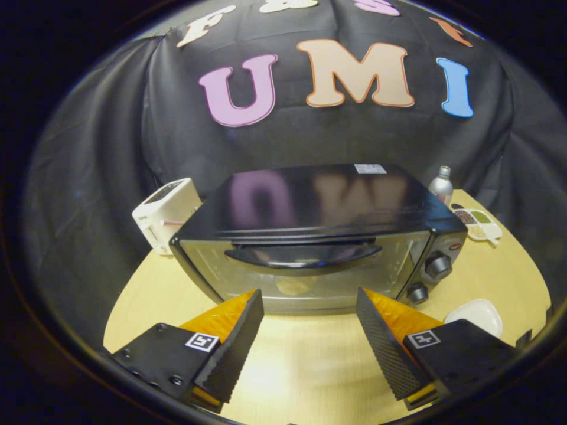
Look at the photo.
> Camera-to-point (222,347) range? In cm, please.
approx. 6.4 centimetres
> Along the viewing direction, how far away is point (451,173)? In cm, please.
approx. 53.9 centimetres
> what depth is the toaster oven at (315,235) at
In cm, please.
approx. 16.9 centimetres
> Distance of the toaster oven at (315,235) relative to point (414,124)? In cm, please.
approx. 62.5 centimetres
